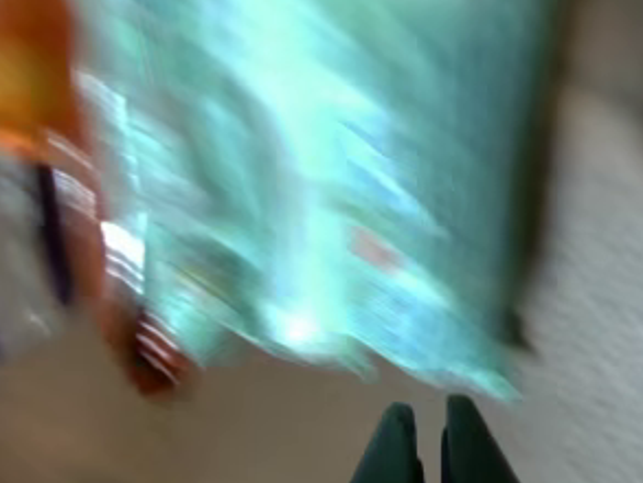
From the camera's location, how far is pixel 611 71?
4.15 inches

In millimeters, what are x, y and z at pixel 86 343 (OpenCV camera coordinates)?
(-84, 36, 273)

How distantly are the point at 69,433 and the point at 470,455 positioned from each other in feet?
0.934

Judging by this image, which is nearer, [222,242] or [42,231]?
[222,242]

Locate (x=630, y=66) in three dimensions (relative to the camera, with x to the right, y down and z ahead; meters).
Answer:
(0.047, -0.027, 0.103)

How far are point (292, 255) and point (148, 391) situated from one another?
8.9 cm

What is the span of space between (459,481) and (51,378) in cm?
27.0

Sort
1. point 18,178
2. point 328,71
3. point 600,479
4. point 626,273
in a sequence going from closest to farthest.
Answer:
point 328,71 → point 626,273 → point 600,479 → point 18,178

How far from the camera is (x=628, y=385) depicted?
130 mm

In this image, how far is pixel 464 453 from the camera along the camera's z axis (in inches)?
3.03

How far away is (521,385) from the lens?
0.482 ft

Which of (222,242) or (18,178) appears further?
(18,178)

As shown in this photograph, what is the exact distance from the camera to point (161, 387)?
0.623 ft

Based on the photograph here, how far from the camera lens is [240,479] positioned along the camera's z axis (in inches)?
9.72

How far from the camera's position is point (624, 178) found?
0.367 feet

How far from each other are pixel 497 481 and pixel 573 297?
0.066 meters

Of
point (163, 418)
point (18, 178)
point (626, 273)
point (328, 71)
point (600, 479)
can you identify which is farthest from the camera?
point (163, 418)

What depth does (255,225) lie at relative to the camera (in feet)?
0.396

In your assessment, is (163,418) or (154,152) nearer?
(154,152)

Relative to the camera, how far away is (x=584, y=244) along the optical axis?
0.122m

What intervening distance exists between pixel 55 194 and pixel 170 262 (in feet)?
0.342

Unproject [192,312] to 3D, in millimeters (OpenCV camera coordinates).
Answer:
(-23, 13, 134)
